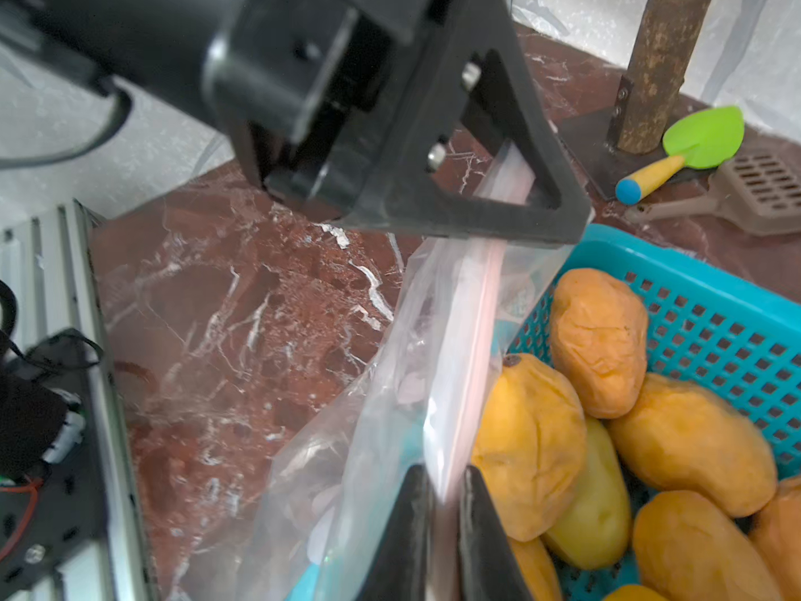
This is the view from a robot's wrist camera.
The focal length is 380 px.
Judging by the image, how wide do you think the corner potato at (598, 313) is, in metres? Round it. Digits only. 0.06
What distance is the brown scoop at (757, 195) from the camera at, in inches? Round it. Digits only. 14
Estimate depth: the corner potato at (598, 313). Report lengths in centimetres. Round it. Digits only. 22
